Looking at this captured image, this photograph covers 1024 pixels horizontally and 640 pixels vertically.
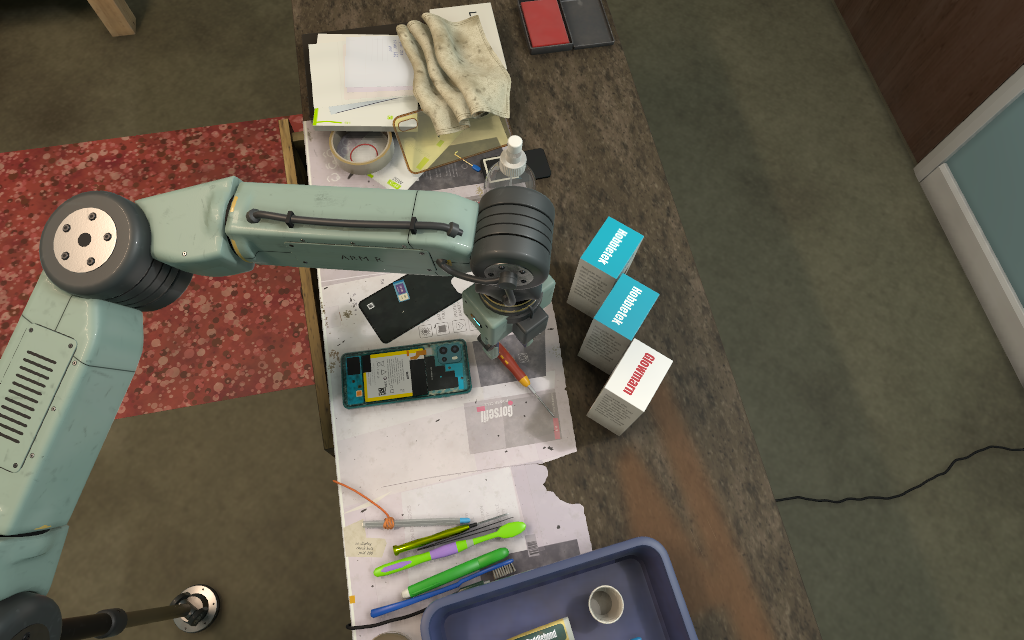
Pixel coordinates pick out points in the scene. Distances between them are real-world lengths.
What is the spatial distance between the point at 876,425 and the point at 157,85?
225.8 centimetres

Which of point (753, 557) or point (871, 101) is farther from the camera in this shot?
point (871, 101)

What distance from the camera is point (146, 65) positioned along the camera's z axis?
6.383 feet

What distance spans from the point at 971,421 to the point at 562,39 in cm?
144.7

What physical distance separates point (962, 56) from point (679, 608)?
1774 mm

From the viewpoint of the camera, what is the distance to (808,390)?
5.395 feet

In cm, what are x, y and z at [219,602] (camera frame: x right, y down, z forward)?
(-64.6, 62.4, 139.5)

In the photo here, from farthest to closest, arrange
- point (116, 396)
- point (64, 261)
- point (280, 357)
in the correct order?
point (280, 357)
point (116, 396)
point (64, 261)

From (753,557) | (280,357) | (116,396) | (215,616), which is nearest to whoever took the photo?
(116,396)

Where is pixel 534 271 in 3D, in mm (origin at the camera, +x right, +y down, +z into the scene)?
(19, -40, 521)

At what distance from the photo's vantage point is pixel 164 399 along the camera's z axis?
1566 mm

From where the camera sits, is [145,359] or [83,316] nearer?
[83,316]

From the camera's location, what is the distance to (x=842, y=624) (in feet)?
4.726

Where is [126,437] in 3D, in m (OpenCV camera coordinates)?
(-0.933, 0.285, 1.530)

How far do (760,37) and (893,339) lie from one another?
3.543 ft

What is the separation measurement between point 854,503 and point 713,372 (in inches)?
38.22

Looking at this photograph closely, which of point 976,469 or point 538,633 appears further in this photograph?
point 976,469

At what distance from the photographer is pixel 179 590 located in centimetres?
141.1

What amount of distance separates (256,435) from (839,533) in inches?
56.24

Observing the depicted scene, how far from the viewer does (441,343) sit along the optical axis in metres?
0.840

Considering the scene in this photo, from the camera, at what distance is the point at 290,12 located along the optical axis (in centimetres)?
204.8

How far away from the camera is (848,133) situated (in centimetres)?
195.9

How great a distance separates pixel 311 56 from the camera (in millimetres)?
971
